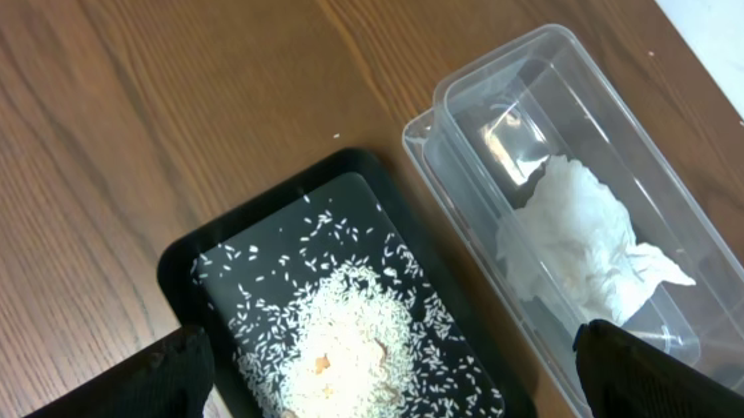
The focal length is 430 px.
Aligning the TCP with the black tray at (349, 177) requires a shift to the left.
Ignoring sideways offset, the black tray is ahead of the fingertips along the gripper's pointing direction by 280 mm.
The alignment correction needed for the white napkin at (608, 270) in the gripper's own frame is 185 mm right and 149 mm down.
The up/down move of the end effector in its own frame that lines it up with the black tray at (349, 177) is 85 mm down.
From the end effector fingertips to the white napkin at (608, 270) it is 331 mm.
